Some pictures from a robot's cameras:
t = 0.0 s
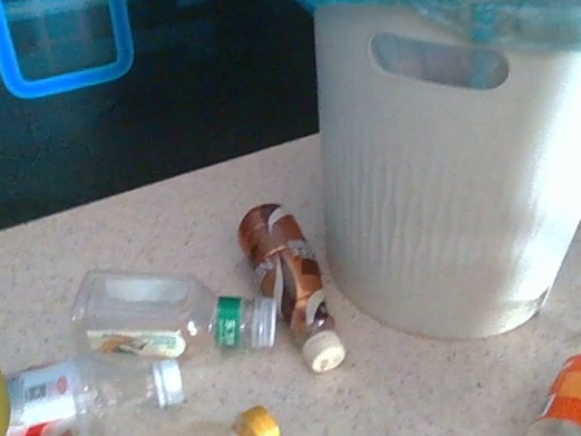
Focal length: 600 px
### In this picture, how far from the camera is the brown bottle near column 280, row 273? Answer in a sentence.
The camera depth at the brown bottle near column 280, row 273 is 529 millimeters.

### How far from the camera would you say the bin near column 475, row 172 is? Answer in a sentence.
The z-distance from the camera to the bin near column 475, row 172 is 411 millimeters.

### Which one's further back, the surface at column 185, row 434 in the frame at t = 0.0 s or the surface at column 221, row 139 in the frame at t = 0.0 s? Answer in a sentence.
Of the two, the surface at column 185, row 434 in the frame at t = 0.0 s and the surface at column 221, row 139 in the frame at t = 0.0 s, the farther is the surface at column 221, row 139 in the frame at t = 0.0 s.

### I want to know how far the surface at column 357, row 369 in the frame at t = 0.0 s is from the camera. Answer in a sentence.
Relative to the camera, the surface at column 357, row 369 in the frame at t = 0.0 s sits at a depth of 507 millimeters.

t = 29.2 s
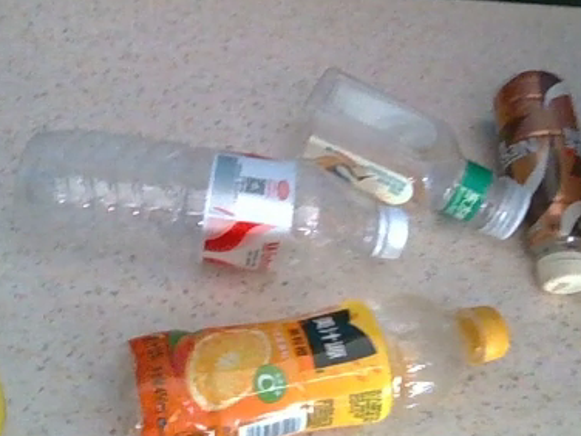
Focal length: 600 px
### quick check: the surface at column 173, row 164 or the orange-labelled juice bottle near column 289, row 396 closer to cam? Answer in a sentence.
Between the surface at column 173, row 164 and the orange-labelled juice bottle near column 289, row 396, the one that comes first in depth is the orange-labelled juice bottle near column 289, row 396.

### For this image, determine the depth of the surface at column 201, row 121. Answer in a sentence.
In this image, the depth of the surface at column 201, row 121 is roughly 447 millimeters.

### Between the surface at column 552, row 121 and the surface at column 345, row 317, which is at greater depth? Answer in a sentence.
Comparing the surface at column 552, row 121 with the surface at column 345, row 317, the object at greater depth is the surface at column 552, row 121.

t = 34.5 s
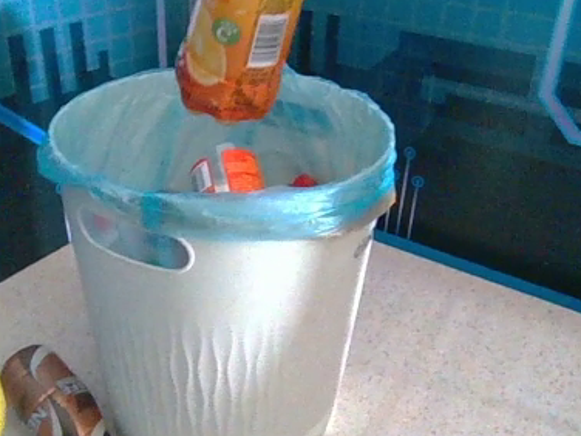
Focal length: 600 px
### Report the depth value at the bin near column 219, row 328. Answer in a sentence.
The camera depth at the bin near column 219, row 328 is 417 millimeters.

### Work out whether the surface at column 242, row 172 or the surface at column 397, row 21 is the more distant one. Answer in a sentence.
Of the surface at column 242, row 172 and the surface at column 397, row 21, the one with the larger depth is the surface at column 397, row 21.

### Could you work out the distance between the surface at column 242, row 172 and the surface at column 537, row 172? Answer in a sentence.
The distance separating the surface at column 242, row 172 and the surface at column 537, row 172 is roughly 470 millimeters.

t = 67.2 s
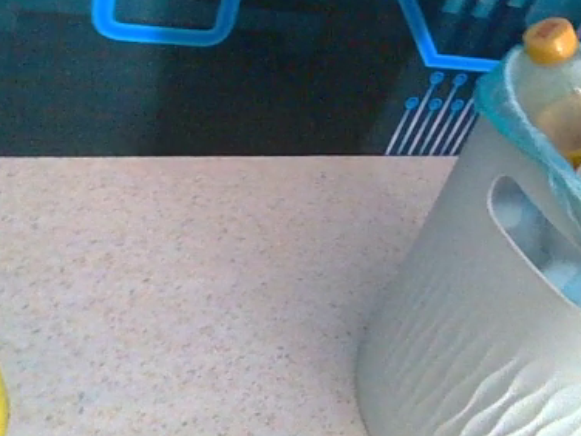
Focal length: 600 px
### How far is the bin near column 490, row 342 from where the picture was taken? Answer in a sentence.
The camera depth at the bin near column 490, row 342 is 358 millimeters.

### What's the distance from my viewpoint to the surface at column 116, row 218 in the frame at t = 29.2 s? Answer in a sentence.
The distance from the camera to the surface at column 116, row 218 in the frame at t = 29.2 s is 335 millimeters.

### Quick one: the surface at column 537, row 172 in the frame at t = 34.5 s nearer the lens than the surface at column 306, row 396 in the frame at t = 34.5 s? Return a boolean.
false

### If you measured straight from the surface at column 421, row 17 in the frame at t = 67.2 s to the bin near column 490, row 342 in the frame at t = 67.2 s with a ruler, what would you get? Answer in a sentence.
Going straight from the surface at column 421, row 17 in the frame at t = 67.2 s to the bin near column 490, row 342 in the frame at t = 67.2 s covers 415 millimeters.

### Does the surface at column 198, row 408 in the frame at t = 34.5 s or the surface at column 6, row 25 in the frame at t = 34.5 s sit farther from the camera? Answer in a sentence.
Depth comparison of the surface at column 198, row 408 in the frame at t = 34.5 s and the surface at column 6, row 25 in the frame at t = 34.5 s: the farther is the surface at column 6, row 25 in the frame at t = 34.5 s.

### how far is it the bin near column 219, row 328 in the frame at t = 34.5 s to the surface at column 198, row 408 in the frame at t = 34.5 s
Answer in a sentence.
The surface at column 198, row 408 in the frame at t = 34.5 s lies at a distance from the bin near column 219, row 328 in the frame at t = 34.5 s of about 86 millimeters.

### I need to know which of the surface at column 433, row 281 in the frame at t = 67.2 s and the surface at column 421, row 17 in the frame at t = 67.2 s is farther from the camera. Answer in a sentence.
When the surface at column 433, row 281 in the frame at t = 67.2 s and the surface at column 421, row 17 in the frame at t = 67.2 s are compared by camera distance, the farther is the surface at column 421, row 17 in the frame at t = 67.2 s.

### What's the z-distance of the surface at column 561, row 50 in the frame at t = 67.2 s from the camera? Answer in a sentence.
The z-distance from the camera to the surface at column 561, row 50 in the frame at t = 67.2 s is 369 millimeters.

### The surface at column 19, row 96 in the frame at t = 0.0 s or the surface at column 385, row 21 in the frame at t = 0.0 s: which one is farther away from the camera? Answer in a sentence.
Checking the surface at column 19, row 96 in the frame at t = 0.0 s against the surface at column 385, row 21 in the frame at t = 0.0 s, the farther from the camera turns out to be the surface at column 19, row 96 in the frame at t = 0.0 s.

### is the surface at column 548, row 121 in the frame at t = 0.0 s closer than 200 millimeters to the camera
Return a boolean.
false

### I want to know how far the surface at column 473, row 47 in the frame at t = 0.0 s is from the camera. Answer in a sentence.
As far as I can tell, the surface at column 473, row 47 in the frame at t = 0.0 s is 348 millimeters from the camera.

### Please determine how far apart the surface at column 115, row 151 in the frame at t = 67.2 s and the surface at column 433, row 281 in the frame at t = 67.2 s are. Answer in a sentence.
The distance of the surface at column 115, row 151 in the frame at t = 67.2 s from the surface at column 433, row 281 in the frame at t = 67.2 s is about 389 millimeters.

